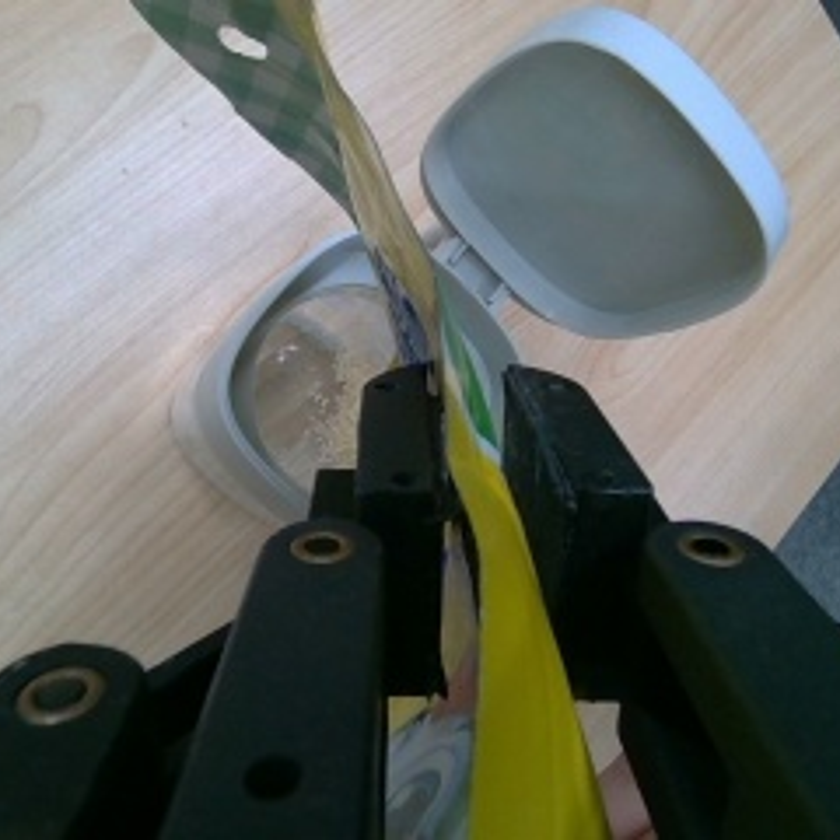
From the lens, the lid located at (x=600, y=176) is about 162 mm away.
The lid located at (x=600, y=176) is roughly 71 mm across.
